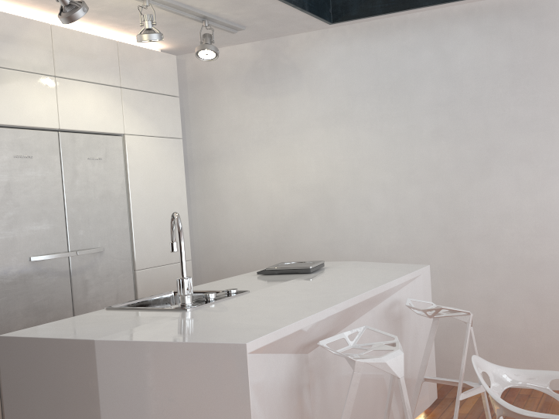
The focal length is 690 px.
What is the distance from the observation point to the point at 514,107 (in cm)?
428

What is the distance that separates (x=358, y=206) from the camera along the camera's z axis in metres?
4.82

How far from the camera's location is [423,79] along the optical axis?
456 cm

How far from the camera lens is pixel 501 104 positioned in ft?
14.2

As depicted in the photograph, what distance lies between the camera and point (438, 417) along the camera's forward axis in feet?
12.8

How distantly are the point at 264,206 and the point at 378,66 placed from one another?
4.40 ft

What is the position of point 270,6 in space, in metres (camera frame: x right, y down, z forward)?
(-0.05, -1.24, 4.24)

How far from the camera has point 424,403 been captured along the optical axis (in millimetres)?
3896

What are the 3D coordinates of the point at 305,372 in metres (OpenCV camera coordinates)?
(0.11, 0.67, 2.81)

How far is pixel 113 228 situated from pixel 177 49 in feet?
5.18

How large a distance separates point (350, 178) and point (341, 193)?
126 millimetres

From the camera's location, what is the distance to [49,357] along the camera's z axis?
242 centimetres

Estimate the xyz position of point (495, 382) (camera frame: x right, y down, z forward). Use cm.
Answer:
(81, 65, 252)

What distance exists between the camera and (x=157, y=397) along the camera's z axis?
2.29m

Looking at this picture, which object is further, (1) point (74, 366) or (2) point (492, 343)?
(2) point (492, 343)

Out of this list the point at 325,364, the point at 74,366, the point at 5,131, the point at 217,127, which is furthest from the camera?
the point at 217,127

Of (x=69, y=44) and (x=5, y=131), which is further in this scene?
(x=69, y=44)

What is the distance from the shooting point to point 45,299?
3.99 m

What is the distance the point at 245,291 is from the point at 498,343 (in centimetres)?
204

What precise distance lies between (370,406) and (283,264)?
107cm

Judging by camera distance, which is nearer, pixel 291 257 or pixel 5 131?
pixel 5 131

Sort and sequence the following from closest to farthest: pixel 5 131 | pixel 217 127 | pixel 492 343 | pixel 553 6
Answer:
pixel 5 131
pixel 553 6
pixel 492 343
pixel 217 127

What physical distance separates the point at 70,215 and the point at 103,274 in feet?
1.49
